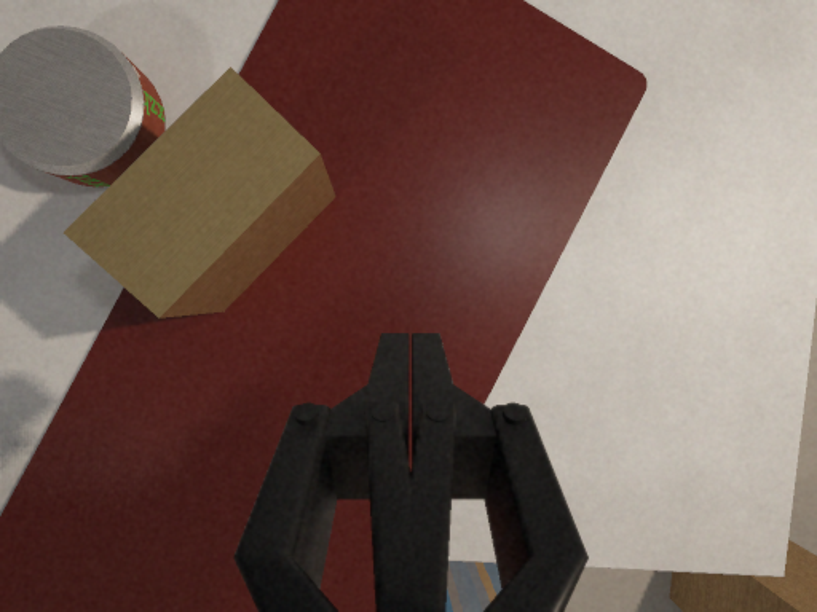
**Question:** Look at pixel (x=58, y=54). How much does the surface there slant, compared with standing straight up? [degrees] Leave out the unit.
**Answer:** 90

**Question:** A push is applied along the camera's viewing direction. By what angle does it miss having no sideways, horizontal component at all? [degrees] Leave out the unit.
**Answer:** 5

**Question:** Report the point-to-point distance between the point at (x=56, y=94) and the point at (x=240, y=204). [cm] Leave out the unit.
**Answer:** 14.6

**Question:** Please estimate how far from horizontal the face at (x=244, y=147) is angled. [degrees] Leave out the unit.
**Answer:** 0

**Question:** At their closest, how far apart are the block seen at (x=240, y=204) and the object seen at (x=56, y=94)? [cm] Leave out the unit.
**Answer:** 4.1

